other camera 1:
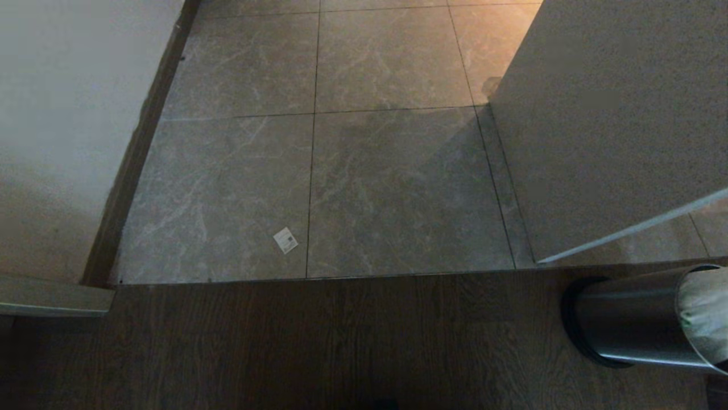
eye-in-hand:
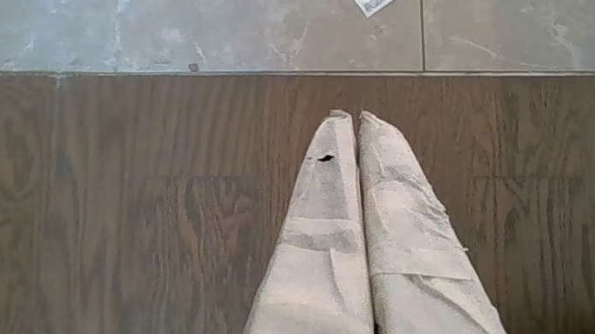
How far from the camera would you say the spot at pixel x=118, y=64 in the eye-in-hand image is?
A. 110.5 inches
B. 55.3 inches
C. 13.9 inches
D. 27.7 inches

D. 27.7 inches

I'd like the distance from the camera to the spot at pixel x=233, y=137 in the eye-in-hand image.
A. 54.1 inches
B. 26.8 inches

B. 26.8 inches

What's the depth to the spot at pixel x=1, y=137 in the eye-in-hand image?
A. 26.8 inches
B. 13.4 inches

A. 26.8 inches

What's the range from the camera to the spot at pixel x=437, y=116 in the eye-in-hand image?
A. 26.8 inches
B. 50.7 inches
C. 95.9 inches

A. 26.8 inches

